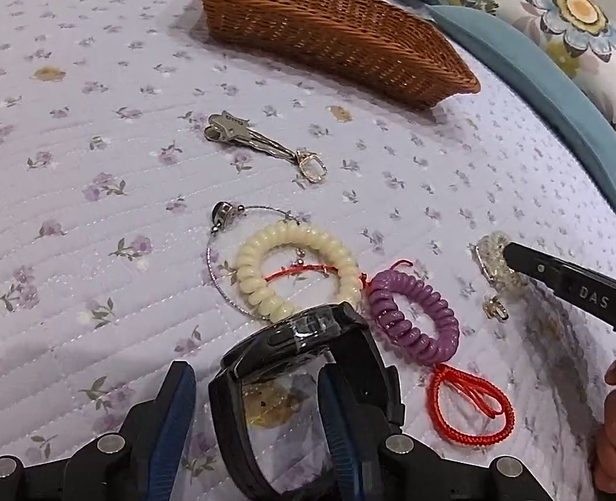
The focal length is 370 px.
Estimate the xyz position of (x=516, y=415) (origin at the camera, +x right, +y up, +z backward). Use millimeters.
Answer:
(119, -87, -170)

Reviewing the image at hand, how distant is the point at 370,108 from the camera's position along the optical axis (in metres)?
0.313

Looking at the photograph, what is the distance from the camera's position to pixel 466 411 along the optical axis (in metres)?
0.159

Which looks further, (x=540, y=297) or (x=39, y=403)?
(x=540, y=297)

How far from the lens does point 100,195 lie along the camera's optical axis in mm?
144

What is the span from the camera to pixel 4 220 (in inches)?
4.52

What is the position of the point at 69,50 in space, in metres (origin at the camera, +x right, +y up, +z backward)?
(-0.163, 0.148, -0.198)

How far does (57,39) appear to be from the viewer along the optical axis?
0.201 metres

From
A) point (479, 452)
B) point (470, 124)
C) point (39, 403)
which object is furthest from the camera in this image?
point (470, 124)

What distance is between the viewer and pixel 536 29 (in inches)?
28.45

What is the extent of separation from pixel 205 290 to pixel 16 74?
0.634 ft

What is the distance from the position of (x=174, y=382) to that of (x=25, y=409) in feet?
0.170

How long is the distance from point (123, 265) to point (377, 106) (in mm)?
273

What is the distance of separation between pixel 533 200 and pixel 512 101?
379mm

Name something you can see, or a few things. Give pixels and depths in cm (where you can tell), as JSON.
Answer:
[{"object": "silver clip", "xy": [261, 142], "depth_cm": 21.0}, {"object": "cream coil bracelet", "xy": [298, 273]}, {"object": "black watch", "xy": [304, 346], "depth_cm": 10.6}, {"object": "purple coil band", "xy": [413, 315]}]

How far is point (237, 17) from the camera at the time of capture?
269 mm

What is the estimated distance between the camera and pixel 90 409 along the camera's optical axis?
0.095 meters

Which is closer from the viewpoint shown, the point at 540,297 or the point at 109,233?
the point at 109,233
